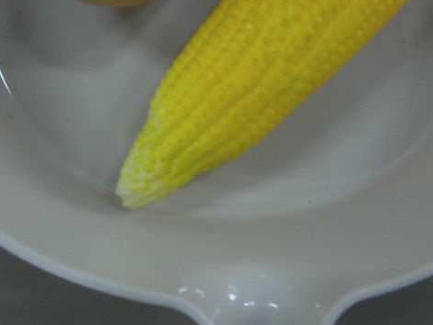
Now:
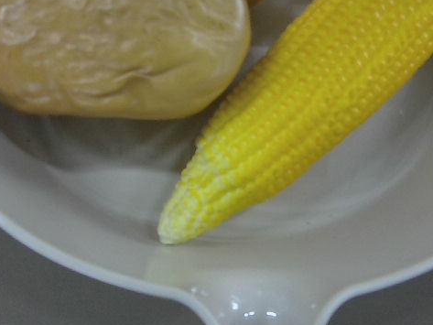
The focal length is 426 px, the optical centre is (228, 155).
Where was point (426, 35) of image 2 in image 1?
moved
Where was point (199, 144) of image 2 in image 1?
moved
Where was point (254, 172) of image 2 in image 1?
moved
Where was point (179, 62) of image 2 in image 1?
moved
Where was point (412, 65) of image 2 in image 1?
moved
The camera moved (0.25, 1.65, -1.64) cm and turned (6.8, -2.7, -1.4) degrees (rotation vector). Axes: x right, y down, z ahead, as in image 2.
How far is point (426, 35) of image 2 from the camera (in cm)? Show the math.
Same point in image 1: it moved, so can't triangulate
Depth ≈ 16.4 cm
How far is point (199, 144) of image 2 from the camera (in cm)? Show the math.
Same point in image 1: it moved, so can't triangulate
Depth ≈ 17.0 cm
